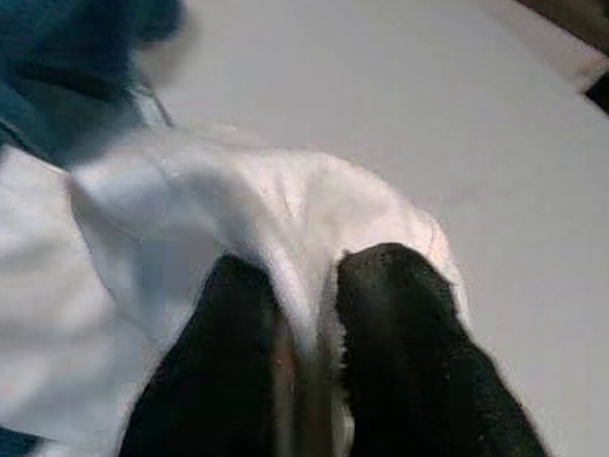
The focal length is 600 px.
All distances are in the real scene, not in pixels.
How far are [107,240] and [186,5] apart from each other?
24.5 centimetres

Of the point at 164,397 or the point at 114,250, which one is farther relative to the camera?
the point at 114,250

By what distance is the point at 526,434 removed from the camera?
0.208 feet

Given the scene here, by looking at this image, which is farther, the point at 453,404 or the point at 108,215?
the point at 108,215

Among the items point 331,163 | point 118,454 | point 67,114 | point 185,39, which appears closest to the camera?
point 118,454

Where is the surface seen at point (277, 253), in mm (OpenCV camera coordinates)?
(-4, 3, 81)

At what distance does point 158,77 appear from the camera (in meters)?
0.282

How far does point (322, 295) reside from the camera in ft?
0.269

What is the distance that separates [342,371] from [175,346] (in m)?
0.022

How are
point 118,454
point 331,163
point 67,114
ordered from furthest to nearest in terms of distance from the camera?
point 67,114 > point 331,163 > point 118,454

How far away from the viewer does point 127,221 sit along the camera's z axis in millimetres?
110

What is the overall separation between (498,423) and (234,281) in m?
0.035

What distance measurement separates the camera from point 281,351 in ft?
0.238

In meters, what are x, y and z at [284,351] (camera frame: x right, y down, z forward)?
(-0.003, 0.015, 0.074)

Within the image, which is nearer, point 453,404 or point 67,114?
point 453,404

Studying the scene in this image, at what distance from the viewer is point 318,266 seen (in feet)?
0.276

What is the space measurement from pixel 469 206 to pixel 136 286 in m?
0.266

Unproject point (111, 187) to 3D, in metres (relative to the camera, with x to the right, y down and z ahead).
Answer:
(-0.036, -0.008, 0.109)

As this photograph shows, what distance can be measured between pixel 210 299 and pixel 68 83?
18.7cm

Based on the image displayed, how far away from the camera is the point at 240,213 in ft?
0.287

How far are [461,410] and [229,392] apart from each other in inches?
0.94

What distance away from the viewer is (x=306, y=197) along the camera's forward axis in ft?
0.309

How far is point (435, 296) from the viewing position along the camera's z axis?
76mm
